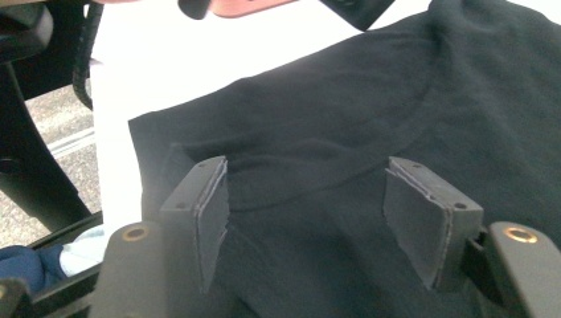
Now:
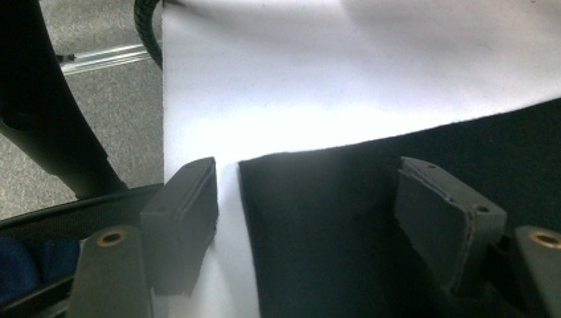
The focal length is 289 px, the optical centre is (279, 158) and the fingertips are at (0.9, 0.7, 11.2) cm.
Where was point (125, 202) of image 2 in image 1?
[94, 222]
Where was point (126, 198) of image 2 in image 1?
[94, 219]
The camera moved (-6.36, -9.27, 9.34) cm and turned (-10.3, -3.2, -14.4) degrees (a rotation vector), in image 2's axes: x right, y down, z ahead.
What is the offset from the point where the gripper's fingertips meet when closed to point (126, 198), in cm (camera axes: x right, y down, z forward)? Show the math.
Match in image 1: (94, 219)
Lens distortion: small
Without the rotation = (94, 219) rotated by (10.3, 3.2, 14.4) degrees = (115, 122)
Shift in y = 122 − 198 = -76 px
Pixels from centre = 122 − 158 = -36 px
Depth = (focal length × move down − pixels from centre × move ahead) / shift = (289 × (-9.27) − (-36) × 9.34) / (-76) = (-2679.03 − (-336.24)) / (-76) = -2342.79 / (-76) = 30.8 cm
Right of the camera ≈ -16.5 cm
Down from the camera ≈ 4.3 cm
From the fingertips = (right, down, depth) − fingertips = (-16.5, 4.3, 30.8) − (0.9, 0.7, 11.2) = (-17.4, 3.6, 19.6) cm
Is that point where the fingertips would close? no
